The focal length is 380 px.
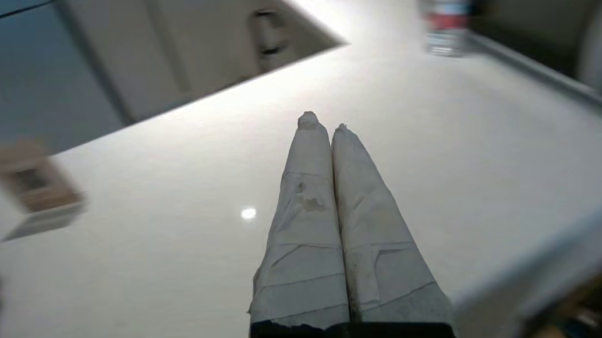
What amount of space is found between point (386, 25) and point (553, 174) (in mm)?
547

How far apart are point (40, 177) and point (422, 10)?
937 mm

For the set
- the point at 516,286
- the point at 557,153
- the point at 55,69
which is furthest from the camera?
the point at 55,69

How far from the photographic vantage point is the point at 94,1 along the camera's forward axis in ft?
5.359

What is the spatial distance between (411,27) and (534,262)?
63.8cm

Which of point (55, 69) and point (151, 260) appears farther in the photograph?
point (55, 69)

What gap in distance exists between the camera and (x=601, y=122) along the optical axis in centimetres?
64.3

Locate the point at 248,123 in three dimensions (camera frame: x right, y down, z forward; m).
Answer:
(-0.103, -0.089, 0.732)

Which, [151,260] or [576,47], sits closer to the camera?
[151,260]

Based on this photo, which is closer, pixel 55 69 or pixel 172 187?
pixel 172 187

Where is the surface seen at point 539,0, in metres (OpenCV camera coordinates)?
(0.438, -0.310, 0.680)

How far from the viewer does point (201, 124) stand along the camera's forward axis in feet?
2.458

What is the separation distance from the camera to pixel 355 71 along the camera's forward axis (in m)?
0.814

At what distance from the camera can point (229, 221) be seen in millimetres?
576

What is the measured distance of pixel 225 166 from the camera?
0.659m

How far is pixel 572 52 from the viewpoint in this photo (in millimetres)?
667

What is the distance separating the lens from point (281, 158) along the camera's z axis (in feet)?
2.144

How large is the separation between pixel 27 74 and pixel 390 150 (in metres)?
1.722

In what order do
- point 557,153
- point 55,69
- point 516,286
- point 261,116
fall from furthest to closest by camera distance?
point 55,69 > point 261,116 > point 557,153 > point 516,286

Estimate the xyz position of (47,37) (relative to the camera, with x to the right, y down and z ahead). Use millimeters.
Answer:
(-1086, -564, 1573)

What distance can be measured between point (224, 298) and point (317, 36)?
767 millimetres

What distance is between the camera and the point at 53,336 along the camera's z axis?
0.481 metres

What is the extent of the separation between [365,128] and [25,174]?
567 mm
